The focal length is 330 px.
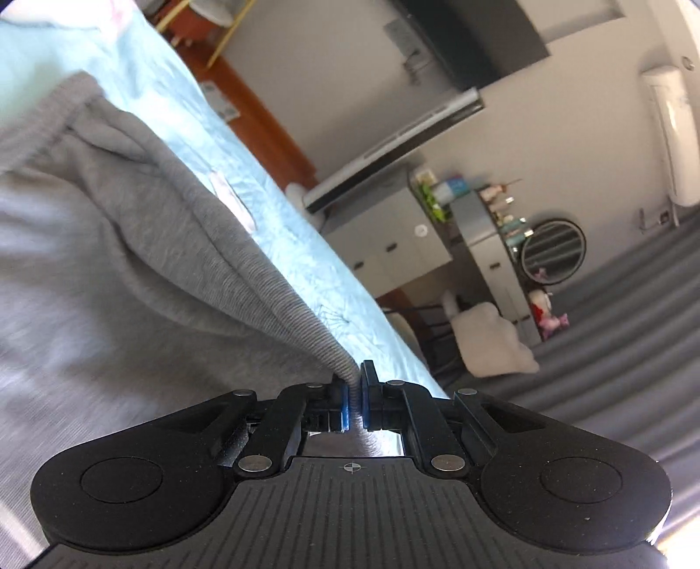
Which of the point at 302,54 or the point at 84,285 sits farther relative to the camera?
the point at 302,54

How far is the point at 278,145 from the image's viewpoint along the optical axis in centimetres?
160.4

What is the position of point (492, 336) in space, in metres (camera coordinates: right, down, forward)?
(0.622, 0.211, 1.368)

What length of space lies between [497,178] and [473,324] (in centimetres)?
77.8

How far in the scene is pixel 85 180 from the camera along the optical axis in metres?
0.158

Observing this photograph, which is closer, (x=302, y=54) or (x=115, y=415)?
(x=115, y=415)

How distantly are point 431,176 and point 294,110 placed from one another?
780mm

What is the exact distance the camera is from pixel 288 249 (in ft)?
1.222

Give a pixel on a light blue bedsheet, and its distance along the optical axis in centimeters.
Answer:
[288,245], 37.6 centimeters

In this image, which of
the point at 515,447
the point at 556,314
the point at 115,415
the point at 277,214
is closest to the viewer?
the point at 515,447

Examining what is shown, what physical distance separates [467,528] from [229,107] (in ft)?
5.778

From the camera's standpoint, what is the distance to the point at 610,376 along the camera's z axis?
48.01 inches

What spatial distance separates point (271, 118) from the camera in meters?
1.537

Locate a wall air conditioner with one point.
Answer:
(673, 131)

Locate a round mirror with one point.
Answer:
(553, 252)

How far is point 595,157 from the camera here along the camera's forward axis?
4.467 feet

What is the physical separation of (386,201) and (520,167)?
31.70 inches

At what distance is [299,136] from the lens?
158.2 centimetres

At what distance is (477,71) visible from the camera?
1.243 m

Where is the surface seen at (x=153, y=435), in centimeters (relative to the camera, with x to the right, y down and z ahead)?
(-4.8, 3.5, 6.2)
